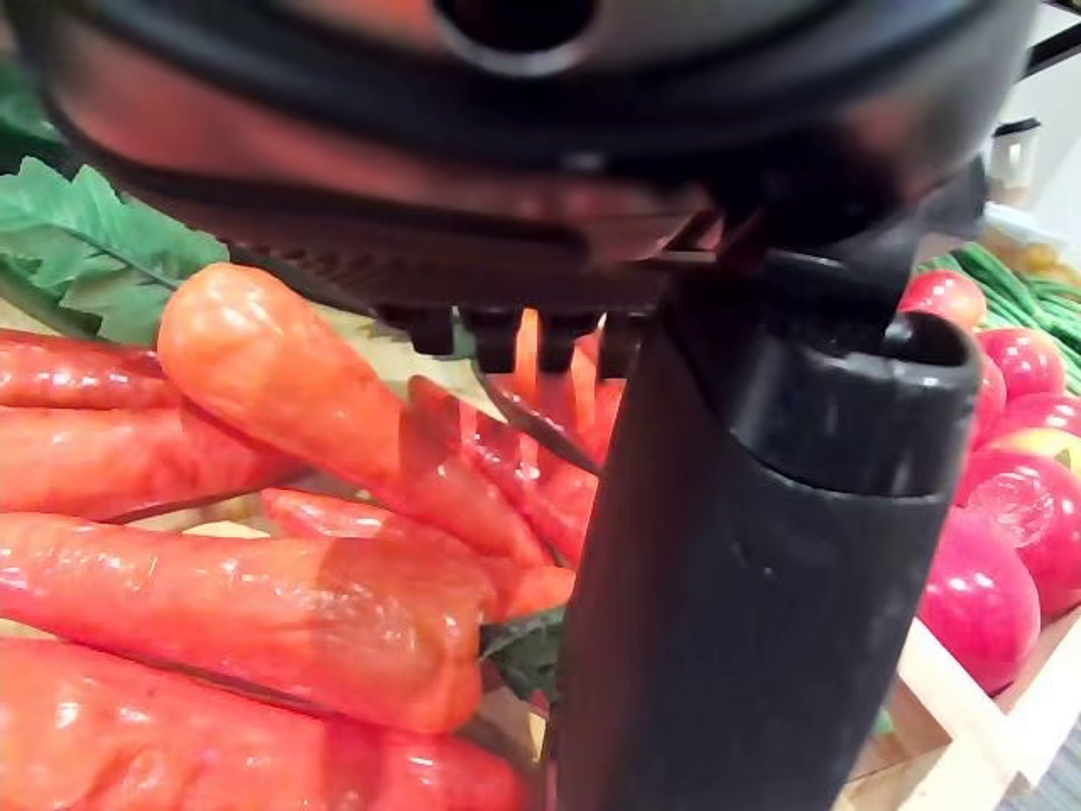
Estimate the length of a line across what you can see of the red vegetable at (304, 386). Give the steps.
Physical span ≈ 12.8 cm
Endpoints: (173, 299), (537, 541)
Span in the image = √((537 − 173)² + (541 − 299)²) = 437 px
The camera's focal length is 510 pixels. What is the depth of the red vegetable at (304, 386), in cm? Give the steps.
Depth = focal length × physical span ÷ span in the image = 510 × 12.8 ÷ 437 = 14.9 cm
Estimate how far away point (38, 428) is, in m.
0.135
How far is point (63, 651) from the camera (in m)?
0.107
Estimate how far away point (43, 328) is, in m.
0.181
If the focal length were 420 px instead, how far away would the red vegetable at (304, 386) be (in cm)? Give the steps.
Depth = focal length × physical span ÷ span in the image = 420 × 12.8 ÷ 437 = 12.3 cm
